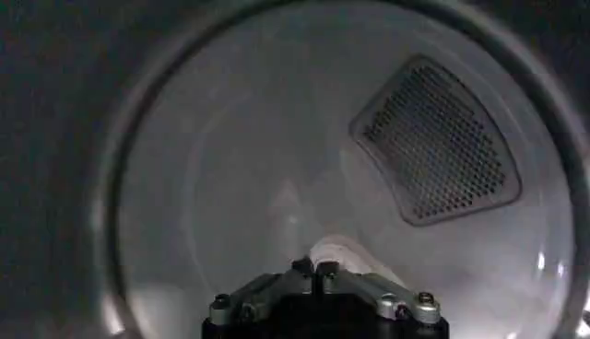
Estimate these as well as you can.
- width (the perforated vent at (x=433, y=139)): 16.7 centimetres.
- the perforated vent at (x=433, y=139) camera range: 43.1 centimetres.
